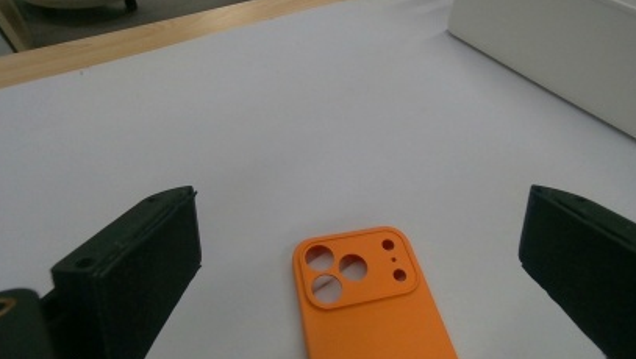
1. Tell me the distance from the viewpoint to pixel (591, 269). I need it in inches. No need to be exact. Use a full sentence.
In this image, the depth of pixel (591, 269) is roughly 3 inches.
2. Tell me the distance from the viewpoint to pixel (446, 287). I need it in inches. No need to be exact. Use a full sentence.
In this image, the depth of pixel (446, 287) is roughly 8 inches.
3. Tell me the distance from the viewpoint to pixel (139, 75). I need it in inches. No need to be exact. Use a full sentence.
In this image, the depth of pixel (139, 75) is roughly 13 inches.
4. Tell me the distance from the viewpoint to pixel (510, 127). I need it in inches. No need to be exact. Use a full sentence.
In this image, the depth of pixel (510, 127) is roughly 12 inches.
